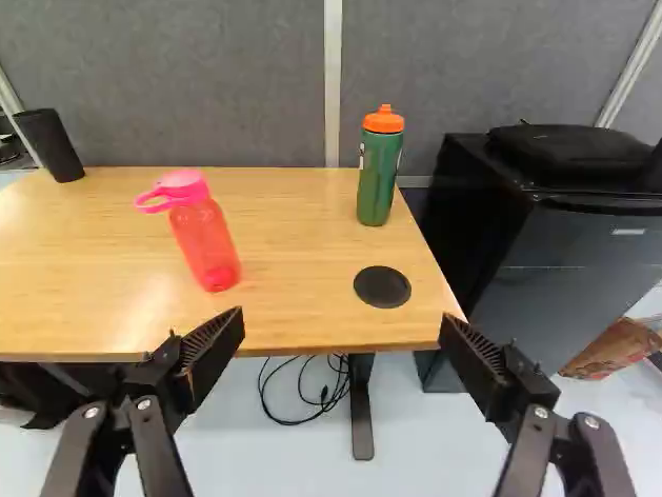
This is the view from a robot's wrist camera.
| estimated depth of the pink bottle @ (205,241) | 341 mm |
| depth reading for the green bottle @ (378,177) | 476 mm |
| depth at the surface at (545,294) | 588 mm |
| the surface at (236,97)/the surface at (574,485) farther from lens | the surface at (236,97) |
